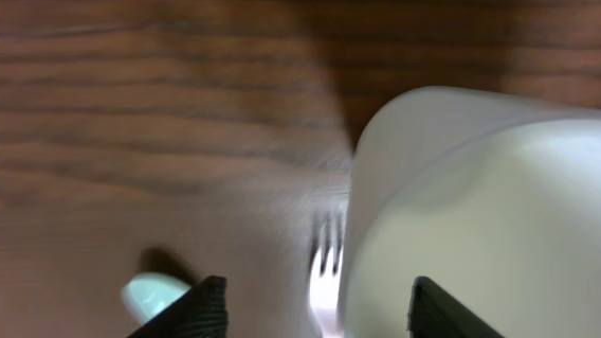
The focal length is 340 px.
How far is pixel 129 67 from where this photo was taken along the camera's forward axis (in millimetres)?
136

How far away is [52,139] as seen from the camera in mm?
149

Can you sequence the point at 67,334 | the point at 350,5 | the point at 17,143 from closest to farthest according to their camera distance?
the point at 350,5, the point at 17,143, the point at 67,334

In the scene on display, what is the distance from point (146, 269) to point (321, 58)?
13.3 centimetres

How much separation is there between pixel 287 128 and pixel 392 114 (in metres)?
0.043

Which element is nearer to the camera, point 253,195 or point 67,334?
point 253,195

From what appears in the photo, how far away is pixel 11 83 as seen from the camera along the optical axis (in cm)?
14.1

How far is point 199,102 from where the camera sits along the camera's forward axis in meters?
0.140

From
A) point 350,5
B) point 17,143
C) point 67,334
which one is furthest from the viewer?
point 67,334

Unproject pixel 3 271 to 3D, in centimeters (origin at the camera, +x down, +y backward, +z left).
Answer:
(5.3, -17.9, 15.2)

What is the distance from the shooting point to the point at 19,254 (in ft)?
0.572

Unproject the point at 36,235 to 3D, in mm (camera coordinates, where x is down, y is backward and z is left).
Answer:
(33, -169, 128)

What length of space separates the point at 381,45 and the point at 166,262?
0.462ft

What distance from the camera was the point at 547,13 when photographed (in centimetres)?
12.1

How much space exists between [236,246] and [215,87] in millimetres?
75

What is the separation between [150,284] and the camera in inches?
6.45

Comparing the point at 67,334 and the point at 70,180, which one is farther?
the point at 67,334

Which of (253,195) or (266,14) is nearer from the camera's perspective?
(266,14)

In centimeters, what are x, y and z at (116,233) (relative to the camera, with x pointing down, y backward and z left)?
(3.1, -16.7, 8.8)

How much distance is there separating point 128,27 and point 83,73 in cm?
2.8

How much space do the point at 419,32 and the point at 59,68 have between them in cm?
14.0

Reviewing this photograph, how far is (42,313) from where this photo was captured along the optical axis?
0.621 ft

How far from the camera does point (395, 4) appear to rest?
0.403ft
